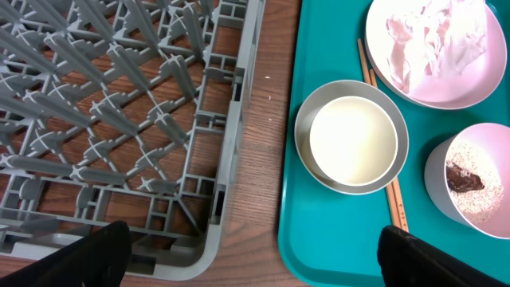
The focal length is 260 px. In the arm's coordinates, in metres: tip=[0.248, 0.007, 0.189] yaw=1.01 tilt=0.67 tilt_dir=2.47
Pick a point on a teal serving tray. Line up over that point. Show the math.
Teal serving tray: at (335, 247)
Going straight down, the gripper lands at: (238, 211)
Error right in the picture: about 0.108 m
Error up in the picture: about -0.038 m
Picture right, in the arm's axes = (cos(yaw), sin(yaw)) = (cos(1.01), sin(1.01)) = (0.532, 0.847)
Picture up, in the arm's axes = (-sin(yaw), cos(yaw)) = (-0.847, 0.532)
Move = error right * picture right + error up * picture up = 0.108 * (0.532, 0.847) + (-0.038) * (-0.847, 0.532) = (0.090, 0.071) m
Goal = tip + move = (0.248, 0.007) + (0.090, 0.071) = (0.338, 0.078) m
Length of the move = sqrt(0.090^2 + 0.071^2) = 0.115 m
Lined up before moving (within 0.02 m)? 0.115 >= 0.02, so no
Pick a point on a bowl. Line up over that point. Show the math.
Bowl: at (351, 179)
Going straight down, the gripper lands at: (238, 211)
Error right in the picture: about 0.090 m
Error up in the picture: about 0.029 m
Picture right, in the arm's axes = (cos(yaw), sin(yaw)) = (cos(1.01), sin(1.01)) = (0.532, 0.847)
Picture up, in the arm's axes = (-sin(yaw), cos(yaw)) = (-0.847, 0.532)
Move = error right * picture right + error up * picture up = 0.090 * (0.532, 0.847) + 0.029 * (-0.847, 0.532) = (0.023, 0.092) m
Goal = tip + move = (0.248, 0.007) + (0.023, 0.092) = (0.271, 0.099) m
Length of the move = sqrt(0.023^2 + 0.092^2) = 0.095 m
Lined up before moving (within 0.02 m)? 0.095 >= 0.02, so no
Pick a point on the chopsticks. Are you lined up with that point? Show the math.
Chopsticks: at (396, 202)
Going straight down, the gripper lands at: (238, 211)
Error right in the picture: about 0.181 m
Error up in the picture: about 0.011 m
Picture right, in the arm's axes = (cos(yaw), sin(yaw)) = (cos(1.01), sin(1.01)) = (0.532, 0.847)
Picture up, in the arm's axes = (-sin(yaw), cos(yaw)) = (-0.847, 0.532)
Move = error right * picture right + error up * picture up = 0.181 * (0.532, 0.847) + 0.011 * (-0.847, 0.532) = (0.087, 0.159) m
Goal = tip + move = (0.248, 0.007) + (0.087, 0.159) = (0.335, 0.166) m
Length of the move = sqrt(0.087^2 + 0.159^2) = 0.181 m
Lined up (within 0.02 m)? 0.181 >= 0.02, so no
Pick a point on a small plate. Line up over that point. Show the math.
Small plate: at (438, 89)
Going straight down, the gripper lands at: (238, 211)
Error right in the picture: about 0.250 m
Error up in the picture: about 0.151 m
Picture right, in the arm's axes = (cos(yaw), sin(yaw)) = (cos(1.01), sin(1.01)) = (0.532, 0.847)
Picture up, in the arm's axes = (-sin(yaw), cos(yaw)) = (-0.847, 0.532)
Move = error right * picture right + error up * picture up = 0.250 * (0.532, 0.847) + 0.151 * (-0.847, 0.532) = (0.005, 0.292) m
Goal = tip + move = (0.248, 0.007) + (0.005, 0.292) = (0.253, 0.299) m
Length of the move = sqrt(0.005^2 + 0.292^2) = 0.292 m
Lined up before moving (within 0.02 m)? 0.292 >= 0.02, so no
